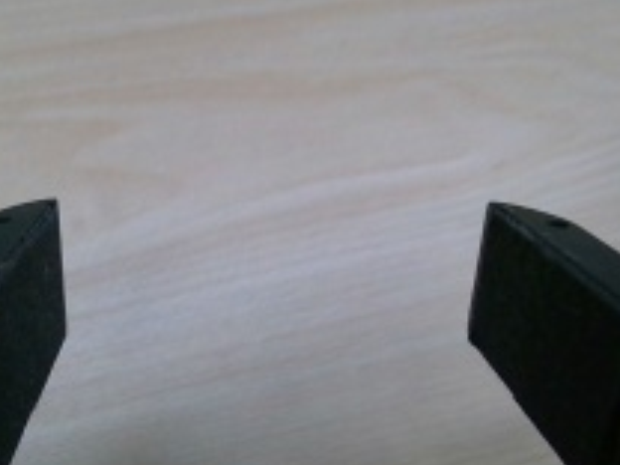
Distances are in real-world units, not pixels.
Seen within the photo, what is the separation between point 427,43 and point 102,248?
11.1cm

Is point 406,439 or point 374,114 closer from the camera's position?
point 406,439

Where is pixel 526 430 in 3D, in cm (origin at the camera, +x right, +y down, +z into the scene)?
(4.3, 4.0, 13.5)

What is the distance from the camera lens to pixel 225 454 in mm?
122

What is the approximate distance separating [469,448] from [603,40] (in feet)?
0.44

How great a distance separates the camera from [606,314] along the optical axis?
76 mm

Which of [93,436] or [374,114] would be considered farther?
[374,114]

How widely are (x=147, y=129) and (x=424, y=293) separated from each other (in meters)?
0.08

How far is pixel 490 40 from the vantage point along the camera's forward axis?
0.20 m

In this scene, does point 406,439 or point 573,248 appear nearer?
point 573,248

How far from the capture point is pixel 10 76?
16.7 cm

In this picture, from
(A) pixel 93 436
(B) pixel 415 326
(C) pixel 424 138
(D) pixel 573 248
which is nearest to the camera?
(D) pixel 573 248

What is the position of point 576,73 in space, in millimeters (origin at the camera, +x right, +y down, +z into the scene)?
(74, -45, 193)

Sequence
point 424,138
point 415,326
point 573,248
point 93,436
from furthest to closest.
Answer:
point 424,138 > point 415,326 > point 93,436 > point 573,248

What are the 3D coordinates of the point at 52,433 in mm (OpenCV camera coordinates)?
(-50, 39, 119)

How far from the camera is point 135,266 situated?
5.58 inches

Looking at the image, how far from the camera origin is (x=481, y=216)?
0.533 feet

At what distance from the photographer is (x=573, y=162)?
0.576 ft

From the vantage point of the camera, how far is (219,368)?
13.2cm

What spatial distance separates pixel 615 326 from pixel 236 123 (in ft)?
0.37

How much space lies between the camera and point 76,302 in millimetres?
136

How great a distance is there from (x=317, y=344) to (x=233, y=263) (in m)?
0.03
